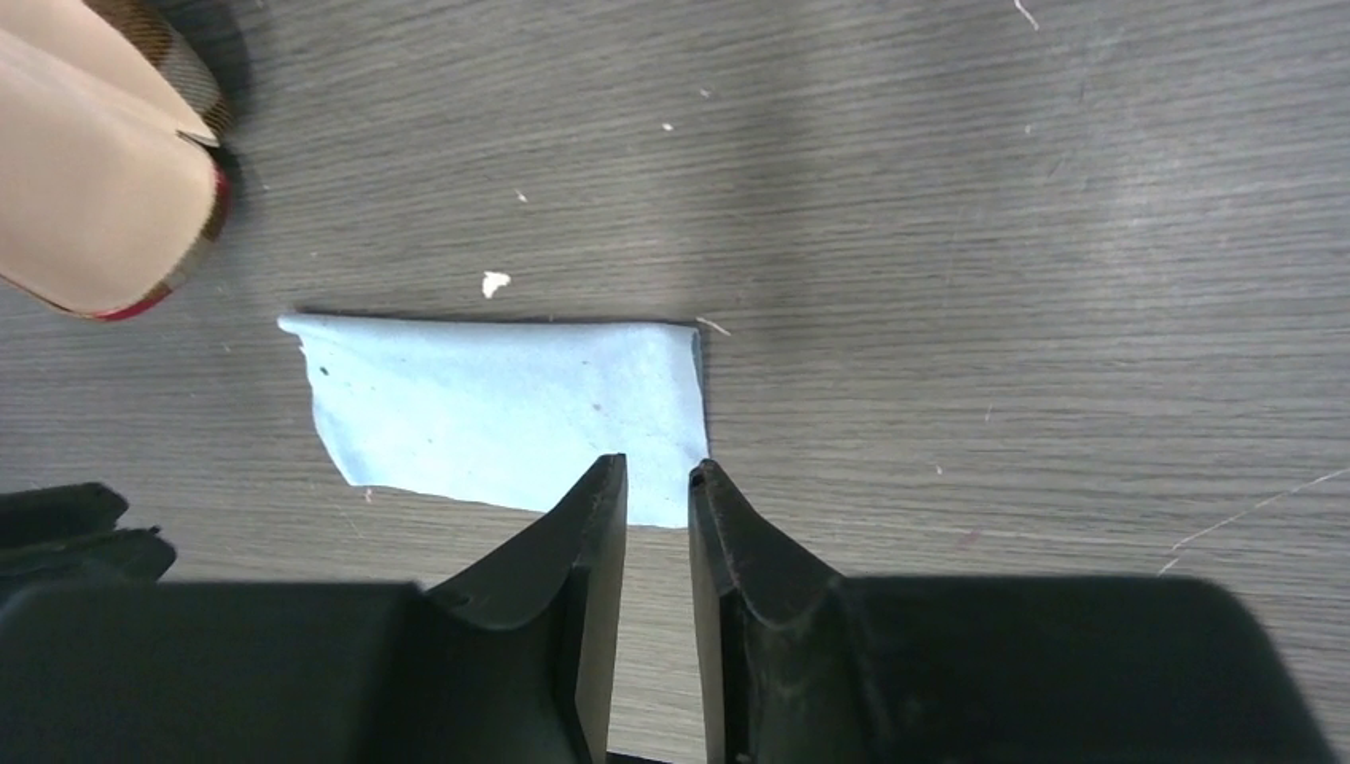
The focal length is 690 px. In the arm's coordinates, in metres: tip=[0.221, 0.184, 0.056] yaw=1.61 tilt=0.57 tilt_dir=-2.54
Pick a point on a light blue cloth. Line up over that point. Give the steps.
Light blue cloth: at (470, 413)
Where the gripper would land: (710, 393)
Gap right in the picture ≈ -0.078 m
Gap up in the picture ≈ -0.017 m
Picture right, in the arm's axes = (cos(yaw), sin(yaw)) = (cos(1.61), sin(1.61)) = (-0.039, 0.999)
Picture up, in the arm's axes = (-sin(yaw), cos(yaw)) = (-0.999, -0.039)
Move = gap right × picture right + gap up × picture up = -0.078 × (-0.039, 0.999) + (-0.017) × (-0.999, -0.039) = (0.020, -0.077) m
Target = tip + move = (0.221, 0.184) + (0.020, -0.077) = (0.241, 0.107) m
Distance to move = √(0.020² + (-0.077)²) = 0.080 m
Lined up to begin with (within 0.02 m)? 0.080 ≥ 0.02, so no
